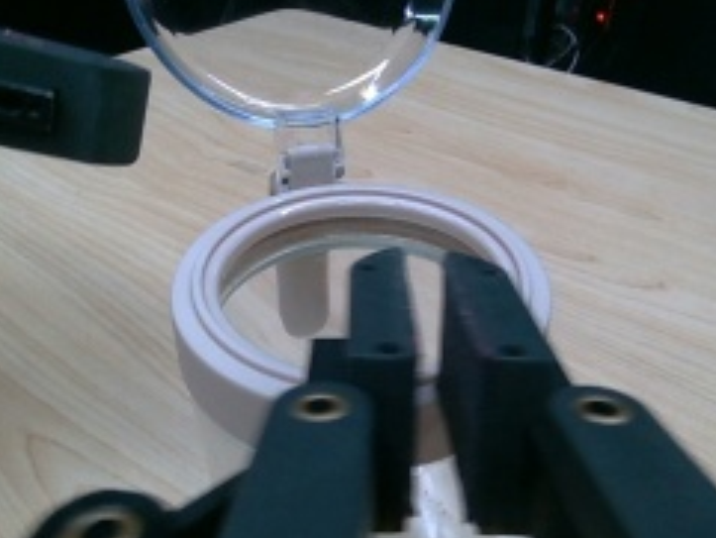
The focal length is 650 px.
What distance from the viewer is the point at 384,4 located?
0.513 feet

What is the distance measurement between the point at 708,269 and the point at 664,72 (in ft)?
4.598

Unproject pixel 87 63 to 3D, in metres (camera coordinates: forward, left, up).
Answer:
(0.142, 0.059, 0.045)

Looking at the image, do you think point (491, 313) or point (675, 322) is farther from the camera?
point (675, 322)

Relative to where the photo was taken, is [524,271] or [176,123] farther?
[176,123]

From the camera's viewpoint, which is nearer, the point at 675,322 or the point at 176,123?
the point at 675,322

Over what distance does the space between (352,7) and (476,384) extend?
112 mm

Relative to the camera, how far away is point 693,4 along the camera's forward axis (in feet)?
4.604

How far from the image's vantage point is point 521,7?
1448mm

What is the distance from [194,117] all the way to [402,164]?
15.3 centimetres

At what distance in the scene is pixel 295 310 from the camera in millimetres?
173

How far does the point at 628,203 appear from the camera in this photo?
34.5 cm

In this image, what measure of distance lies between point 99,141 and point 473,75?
40.3 cm

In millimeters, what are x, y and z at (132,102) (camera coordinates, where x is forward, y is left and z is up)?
(150, 52, 38)

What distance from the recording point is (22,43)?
5.52 inches

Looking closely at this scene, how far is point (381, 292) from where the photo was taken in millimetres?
90

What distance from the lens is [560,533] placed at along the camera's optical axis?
0.214 feet
